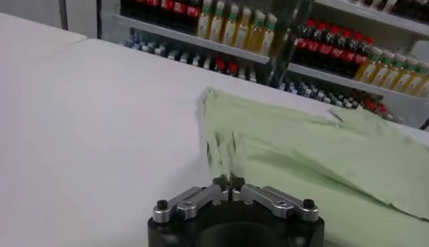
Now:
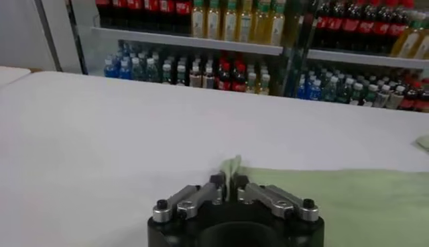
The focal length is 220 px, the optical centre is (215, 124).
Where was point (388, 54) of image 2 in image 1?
[352, 78]
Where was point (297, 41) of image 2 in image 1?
[280, 55]
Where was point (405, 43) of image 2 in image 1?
[365, 71]
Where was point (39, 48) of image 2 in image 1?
[52, 24]
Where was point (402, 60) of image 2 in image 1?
[362, 84]
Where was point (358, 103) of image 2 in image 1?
hidden
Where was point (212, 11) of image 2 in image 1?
[216, 18]
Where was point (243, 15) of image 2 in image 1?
[241, 26]
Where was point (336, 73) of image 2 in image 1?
[311, 87]
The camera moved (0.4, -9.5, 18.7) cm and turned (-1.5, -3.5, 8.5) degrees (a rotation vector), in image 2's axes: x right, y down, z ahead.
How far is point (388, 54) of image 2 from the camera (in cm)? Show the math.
Match in image 1: (352, 78)
Lens distortion: small
Corrected for the turn = (352, 78) rotated by (1.5, 3.5, -8.5) degrees = (363, 48)
Shift in x = 363 - 388 = -25 px
Pixels from centre = 363 - 215 = 148 px
Depth = (focal length * move right - pixels from centre * move ahead) / shift = (220 * 0.4 - 148 * 18.7) / (-25) = (88 - 2767.6) / (-25) = -2679.6 / (-25) = 107.2 cm
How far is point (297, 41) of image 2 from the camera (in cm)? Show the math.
Match in image 1: (280, 55)
Lens distortion: small
Corrected for the turn = (280, 55) rotated by (1.5, 3.5, -8.5) degrees = (284, 37)
Shift in x = 284 - 297 = -13 px
Pixels from centre = 284 - 215 = 69 px
Depth = (focal length * move right - pixels from centre * move ahead) / shift = (220 * 0.4 - 69 * 18.7) / (-13) = (88 - 1290.3) / (-13) = -1202.3 / (-13) = 92.5 cm
